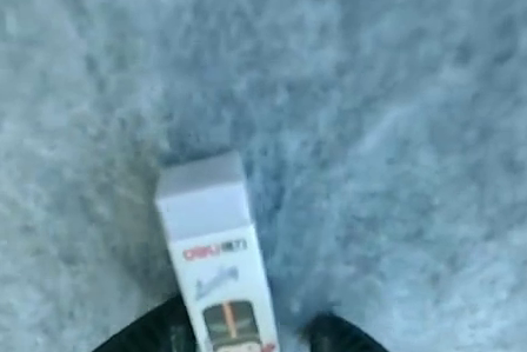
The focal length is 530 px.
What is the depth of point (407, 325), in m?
0.121
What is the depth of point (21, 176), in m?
0.107
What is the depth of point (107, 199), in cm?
10.9
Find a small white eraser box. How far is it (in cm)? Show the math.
Location: (224, 296)
Edge pixels: (185, 306), (268, 289)
Size in pixels = sqrt((268 - 185)**2 + (306 - 289)**2) = 85 px
Physical size ~ 1.7 cm
Distance = focal length * physical size / size in pixels = 530 * 1.7 / 85 = 10.6 cm
